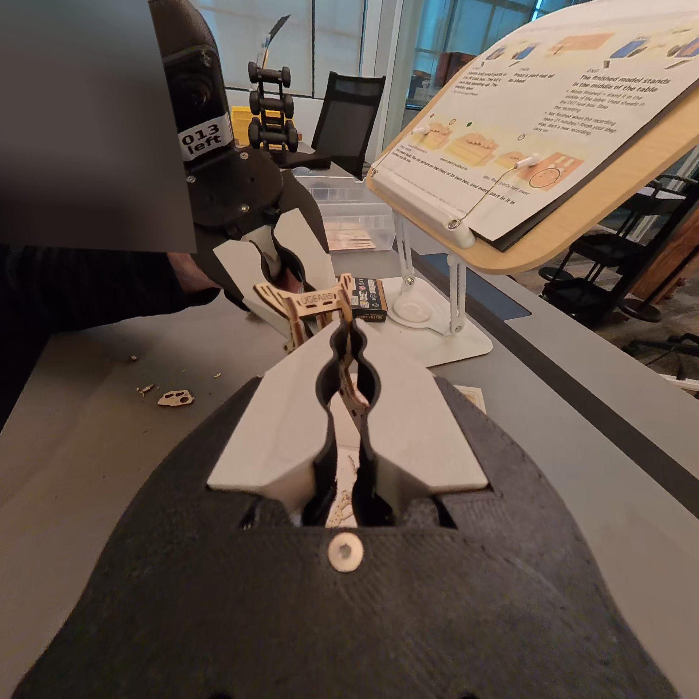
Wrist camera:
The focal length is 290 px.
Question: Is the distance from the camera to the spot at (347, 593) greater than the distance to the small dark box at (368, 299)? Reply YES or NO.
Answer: NO

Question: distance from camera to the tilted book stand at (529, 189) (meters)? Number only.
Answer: 0.259

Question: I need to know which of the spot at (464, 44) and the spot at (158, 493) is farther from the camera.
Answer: spot at (464, 44)

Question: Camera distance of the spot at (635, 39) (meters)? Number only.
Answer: 0.258

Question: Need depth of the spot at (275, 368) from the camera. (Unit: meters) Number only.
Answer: 0.098

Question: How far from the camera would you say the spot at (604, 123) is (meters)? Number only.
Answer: 0.242

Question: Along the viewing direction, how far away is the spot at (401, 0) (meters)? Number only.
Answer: 3.716

